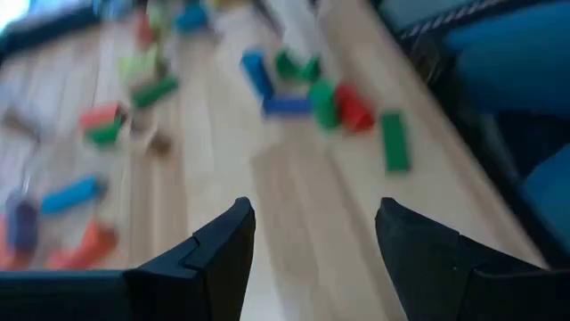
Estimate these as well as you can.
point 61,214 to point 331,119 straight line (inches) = 15
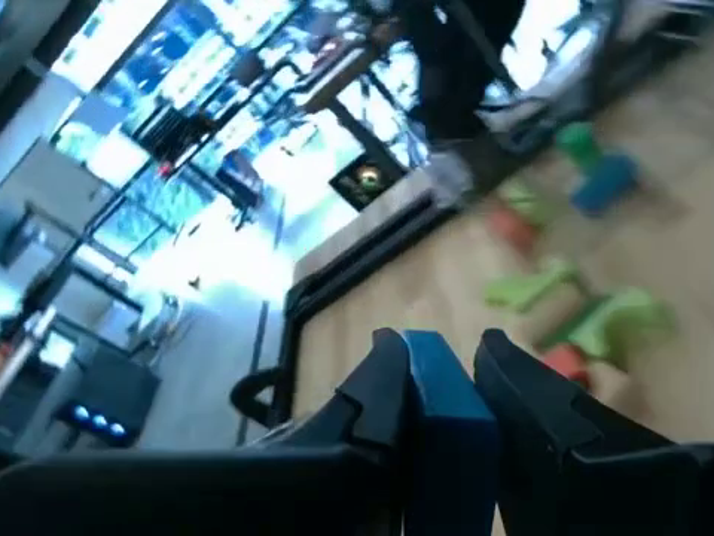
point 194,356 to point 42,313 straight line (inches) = 43
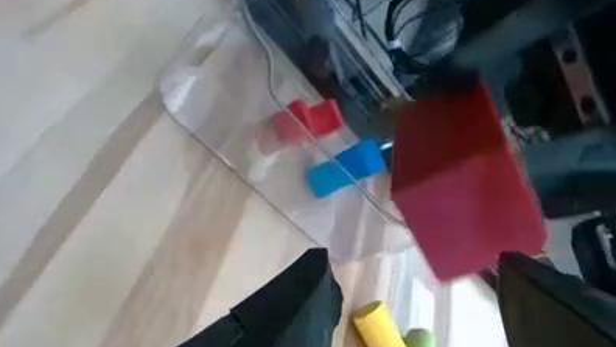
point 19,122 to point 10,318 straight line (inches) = 4
